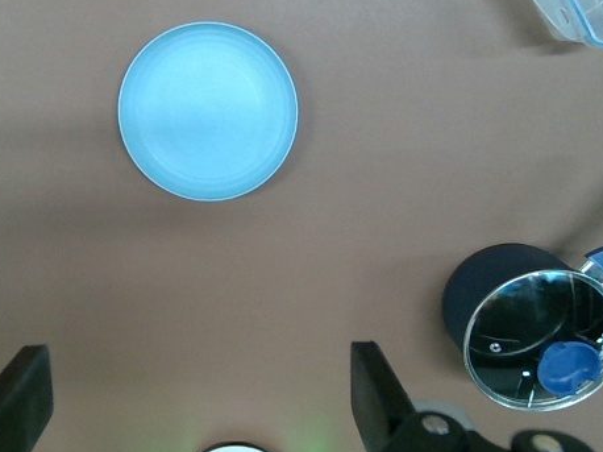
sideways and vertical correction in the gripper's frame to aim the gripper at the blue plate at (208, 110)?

0.017 meters to the left, 0.072 meters up

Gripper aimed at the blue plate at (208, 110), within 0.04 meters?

nope

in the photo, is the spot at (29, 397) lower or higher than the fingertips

lower

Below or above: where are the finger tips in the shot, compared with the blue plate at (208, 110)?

below

